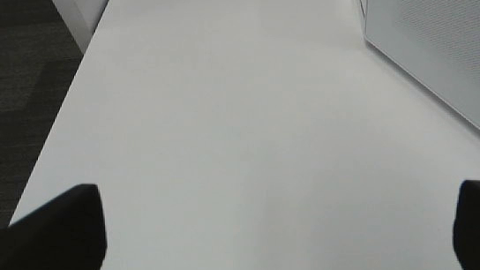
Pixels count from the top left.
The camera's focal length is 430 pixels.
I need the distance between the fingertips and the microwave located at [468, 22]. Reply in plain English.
I'd put it at 316 millimetres.
